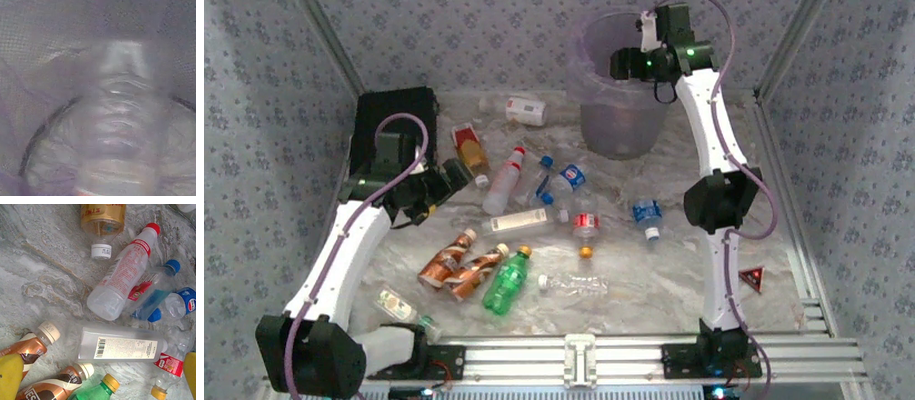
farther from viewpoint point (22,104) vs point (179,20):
Point (22,104)
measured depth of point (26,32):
0.22 m
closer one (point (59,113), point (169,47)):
Point (169,47)
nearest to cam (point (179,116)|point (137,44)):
Point (137,44)
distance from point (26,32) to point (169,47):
0.10 m
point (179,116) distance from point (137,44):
0.13 m
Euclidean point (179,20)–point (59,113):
0.19 m
